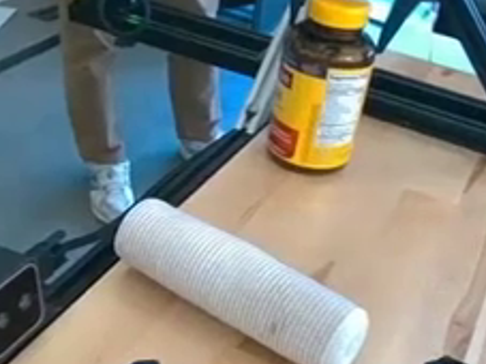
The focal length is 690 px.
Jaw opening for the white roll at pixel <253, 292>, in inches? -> Close to 2 in.
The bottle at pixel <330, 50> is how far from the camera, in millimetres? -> About 521 mm.
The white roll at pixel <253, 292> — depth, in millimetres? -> Depth: 398 mm.
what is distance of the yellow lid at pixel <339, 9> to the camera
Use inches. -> Somewhere near 20 in.
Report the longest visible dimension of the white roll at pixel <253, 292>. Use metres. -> 0.17 m or so.
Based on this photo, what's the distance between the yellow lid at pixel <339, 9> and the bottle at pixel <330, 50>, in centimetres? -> Best guess: 3 cm.
